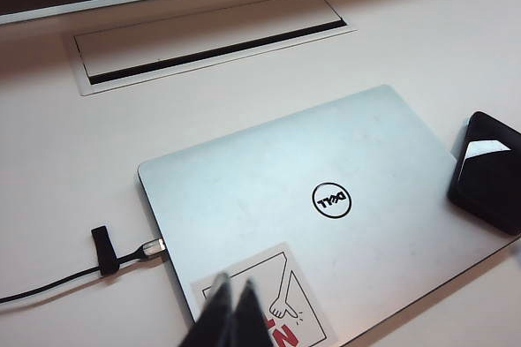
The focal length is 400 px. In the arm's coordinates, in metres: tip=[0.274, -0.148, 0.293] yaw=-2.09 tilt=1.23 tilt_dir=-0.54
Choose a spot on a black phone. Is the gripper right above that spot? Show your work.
Black phone: pixel (490, 185)
Going straight down, the gripper lands: below the picture
Error right in the picture ~ 0.257 m
Error up in the picture ~ 0.215 m
Picture right, in the arm's axes = (cos(yaw), sin(yaw)) = (cos(-2.09), sin(-2.09)) = (-0.496, -0.868)
Picture up, in the arm's axes = (-sin(yaw), cos(yaw)) = (0.868, -0.496)
Move = error right * picture right + error up * picture up = 0.257 * (-0.496, -0.868) + 0.215 * (0.868, -0.496) = (0.059, -0.330) m
New position = tip + move = (0.274, -0.148) + (0.059, -0.330) = (0.333, -0.478) m
Length of the move = sqrt(0.059**2 + (-0.330)**2) = 0.335 m
Lined up (within 0.02 m)? 0.335 >= 0.02, so no
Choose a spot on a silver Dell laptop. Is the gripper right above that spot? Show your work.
Silver Dell laptop: pixel (341, 181)
Going straight down, the gripper lands: below the picture
Error right in the picture ~ 0.097 m
Error up in the picture ~ 0.207 m
Picture right, in the arm's axes = (cos(yaw), sin(yaw)) = (cos(-2.09), sin(-2.09)) = (-0.496, -0.868)
Picture up, in the arm's axes = (-sin(yaw), cos(yaw)) = (0.868, -0.496)
Move = error right * picture right + error up * picture up = 0.097 * (-0.496, -0.868) + 0.207 * (0.868, -0.496) = (0.132, -0.187) m
New position = tip + move = (0.274, -0.148) + (0.132, -0.187) = (0.406, -0.335) m
Length of the move = sqrt(0.132**2 + (-0.187)**2) = 0.229 m
Lined up (within 0.02 m)? 0.229 >= 0.02, so no
